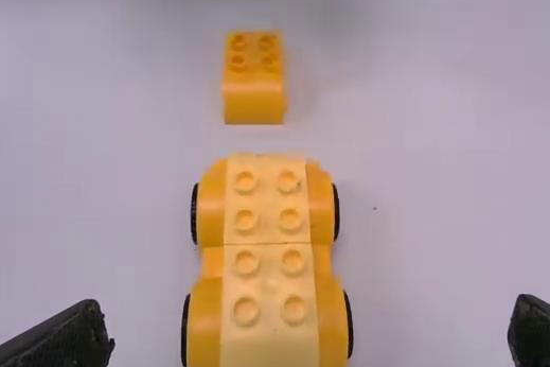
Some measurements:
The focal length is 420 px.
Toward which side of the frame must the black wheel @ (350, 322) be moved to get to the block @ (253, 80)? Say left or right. left
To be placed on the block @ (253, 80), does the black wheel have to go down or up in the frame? up
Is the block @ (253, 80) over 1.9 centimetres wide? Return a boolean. true
